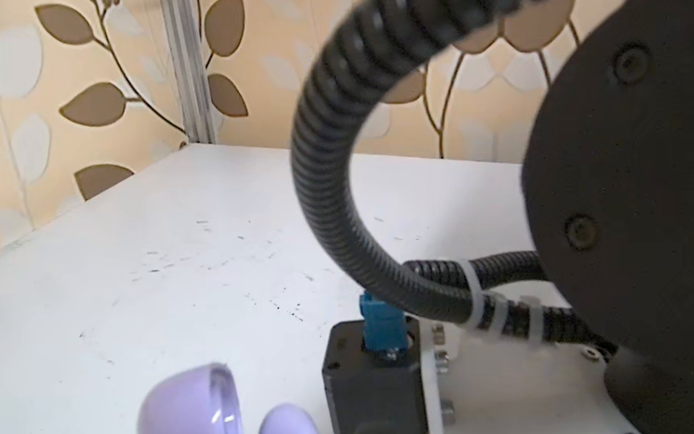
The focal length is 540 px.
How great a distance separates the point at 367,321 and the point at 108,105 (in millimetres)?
680

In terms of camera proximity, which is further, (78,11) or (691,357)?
(78,11)

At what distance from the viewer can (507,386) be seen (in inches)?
6.88

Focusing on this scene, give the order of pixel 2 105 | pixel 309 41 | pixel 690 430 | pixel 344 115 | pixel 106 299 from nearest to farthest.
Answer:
pixel 344 115 → pixel 690 430 → pixel 106 299 → pixel 2 105 → pixel 309 41

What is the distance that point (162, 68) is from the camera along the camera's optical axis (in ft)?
2.676

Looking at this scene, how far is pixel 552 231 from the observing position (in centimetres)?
10.5

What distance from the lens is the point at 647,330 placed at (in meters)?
0.093

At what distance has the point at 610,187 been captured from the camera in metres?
0.097

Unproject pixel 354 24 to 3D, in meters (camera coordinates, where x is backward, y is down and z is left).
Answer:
(-0.070, -0.023, -0.001)

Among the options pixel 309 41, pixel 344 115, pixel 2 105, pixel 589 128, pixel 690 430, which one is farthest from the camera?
pixel 309 41

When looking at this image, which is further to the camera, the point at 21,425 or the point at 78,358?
the point at 78,358

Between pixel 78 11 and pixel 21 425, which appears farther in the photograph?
pixel 78 11

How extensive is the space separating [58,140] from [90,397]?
0.419m

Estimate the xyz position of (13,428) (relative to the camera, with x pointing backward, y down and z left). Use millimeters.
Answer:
(-334, 132, 223)

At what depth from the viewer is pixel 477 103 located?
0.713m

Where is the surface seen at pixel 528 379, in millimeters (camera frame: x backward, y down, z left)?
(-175, 48, -56)

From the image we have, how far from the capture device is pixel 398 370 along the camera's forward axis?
6.35 inches

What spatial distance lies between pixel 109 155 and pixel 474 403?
2.266 ft

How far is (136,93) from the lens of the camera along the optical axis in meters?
0.773

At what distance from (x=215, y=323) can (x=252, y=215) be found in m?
0.184

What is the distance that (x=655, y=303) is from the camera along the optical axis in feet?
0.302

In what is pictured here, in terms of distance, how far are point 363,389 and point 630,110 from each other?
0.104 m

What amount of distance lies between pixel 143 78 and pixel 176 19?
4.07 inches
